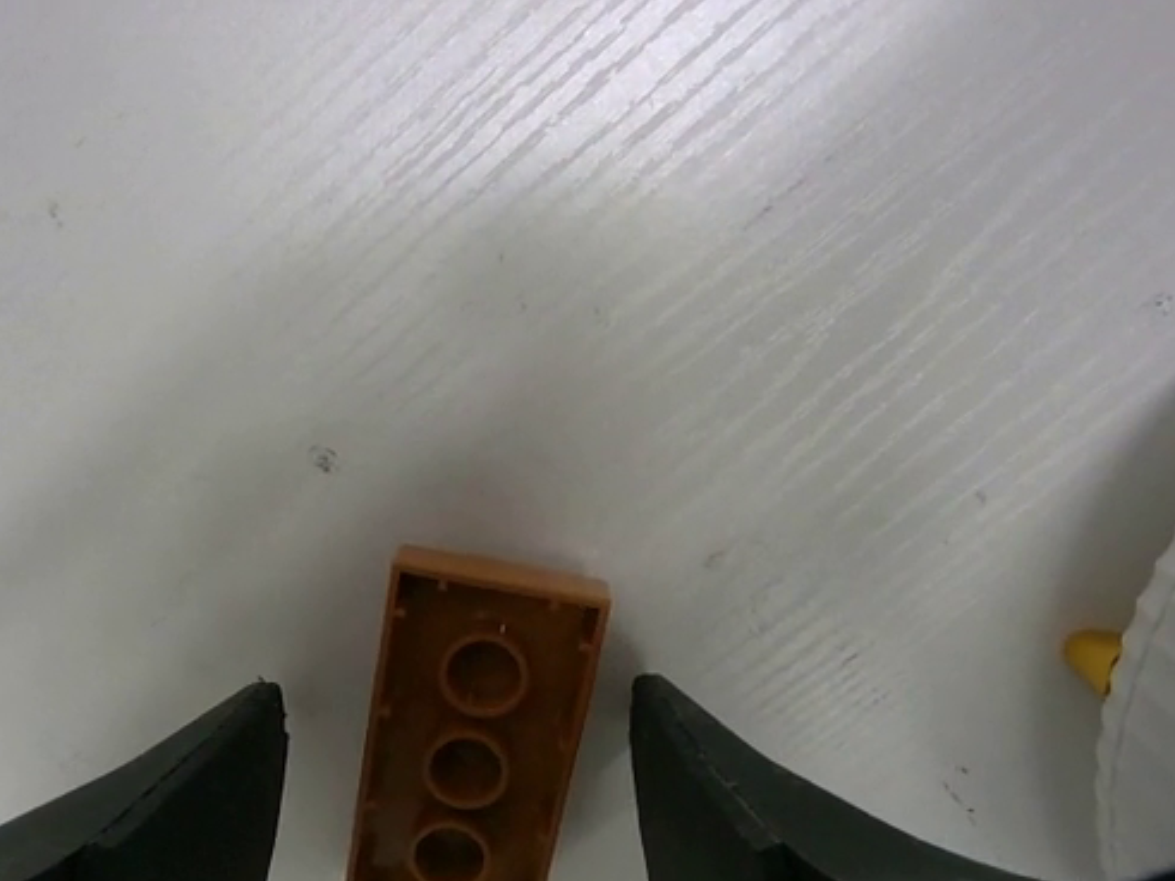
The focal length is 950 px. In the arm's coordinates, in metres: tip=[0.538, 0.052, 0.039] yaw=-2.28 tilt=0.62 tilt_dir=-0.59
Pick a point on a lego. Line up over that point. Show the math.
Lego: at (489, 642)
Where the gripper would land: (457, 699)
Gap right in the picture ≈ 0.005 m
Gap up in the picture ≈ 0.011 m
Picture right, in the arm's axes = (cos(yaw), sin(yaw)) = (cos(-2.28), sin(-2.28)) = (-0.651, -0.759)
Picture up, in the arm's axes = (-sin(yaw), cos(yaw)) = (0.759, -0.651)
Move = gap right · picture right + gap up · picture up = 0.005 · (-0.651, -0.759) + 0.011 · (0.759, -0.651) = (0.005, -0.011) m
Goal = tip + move = (0.538, 0.052) + (0.005, -0.011) = (0.543, 0.041) m
Distance to move = √(0.005² + (-0.011)²) = 0.012 m
Already lined up (within 0.02 m)? 0.012 < 0.02, so yes
